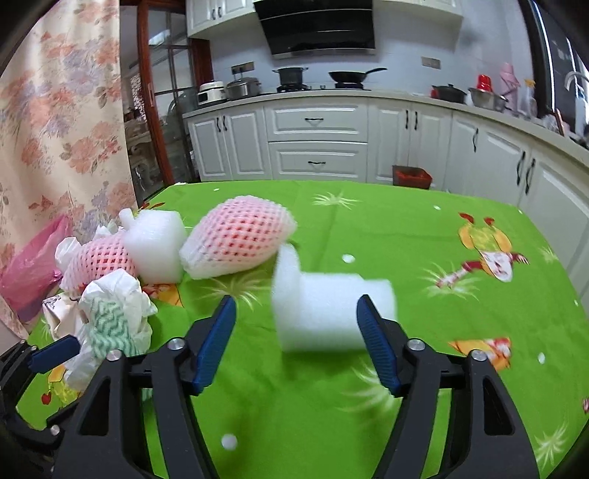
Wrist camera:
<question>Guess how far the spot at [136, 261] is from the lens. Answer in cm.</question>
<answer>18.9 cm</answer>
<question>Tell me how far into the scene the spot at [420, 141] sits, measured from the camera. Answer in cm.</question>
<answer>125.1 cm</answer>
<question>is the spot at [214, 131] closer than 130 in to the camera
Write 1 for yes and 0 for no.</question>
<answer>1</answer>
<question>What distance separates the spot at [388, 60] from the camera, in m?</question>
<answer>1.329 m</answer>
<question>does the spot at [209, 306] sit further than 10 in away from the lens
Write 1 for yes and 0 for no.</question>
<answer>0</answer>
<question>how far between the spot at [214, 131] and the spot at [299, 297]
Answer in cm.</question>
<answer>191.0 cm</answer>
